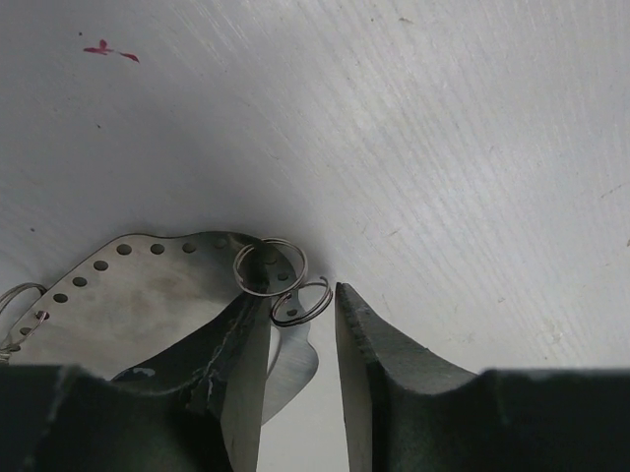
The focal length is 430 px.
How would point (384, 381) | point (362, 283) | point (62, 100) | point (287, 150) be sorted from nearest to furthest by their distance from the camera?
point (384, 381)
point (62, 100)
point (287, 150)
point (362, 283)

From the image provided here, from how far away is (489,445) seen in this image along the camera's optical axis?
0.032 meters

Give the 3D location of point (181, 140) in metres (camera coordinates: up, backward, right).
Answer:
(0.026, -0.113, -0.036)

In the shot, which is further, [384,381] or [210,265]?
[210,265]

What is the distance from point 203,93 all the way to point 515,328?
174 millimetres

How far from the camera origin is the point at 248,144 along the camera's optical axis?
118 millimetres

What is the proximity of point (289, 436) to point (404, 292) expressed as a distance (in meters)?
0.108

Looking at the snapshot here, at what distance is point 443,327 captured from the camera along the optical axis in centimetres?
18.9

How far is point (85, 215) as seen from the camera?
0.396 ft

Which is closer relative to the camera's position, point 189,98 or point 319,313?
point 189,98

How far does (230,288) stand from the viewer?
0.140 metres

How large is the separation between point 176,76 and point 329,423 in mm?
185

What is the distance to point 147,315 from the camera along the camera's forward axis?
5.48 inches

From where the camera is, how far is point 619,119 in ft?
0.457

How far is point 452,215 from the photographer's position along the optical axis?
0.491 feet

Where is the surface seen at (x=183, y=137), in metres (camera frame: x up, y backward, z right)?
(0.026, -0.113, -0.035)

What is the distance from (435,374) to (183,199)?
86 millimetres

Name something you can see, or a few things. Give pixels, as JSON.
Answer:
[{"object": "keyring", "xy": [272, 268]}]
